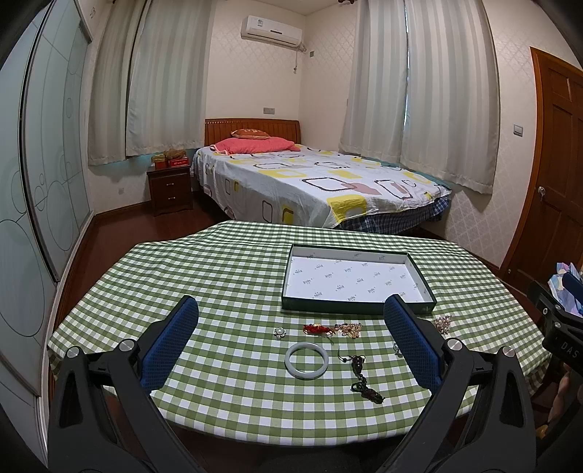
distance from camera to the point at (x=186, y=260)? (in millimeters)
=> The point at (x=186, y=260) sits about 544 millimeters away.
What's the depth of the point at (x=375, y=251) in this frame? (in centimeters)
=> Maybe 58.0 centimeters.
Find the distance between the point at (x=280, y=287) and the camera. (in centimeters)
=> Close to 48.2 centimeters.
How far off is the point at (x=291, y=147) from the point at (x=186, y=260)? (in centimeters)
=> 218.7 centimeters
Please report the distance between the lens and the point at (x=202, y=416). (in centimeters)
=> I'd estimate 21.0 centimeters.
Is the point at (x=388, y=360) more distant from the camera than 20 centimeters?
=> Yes.
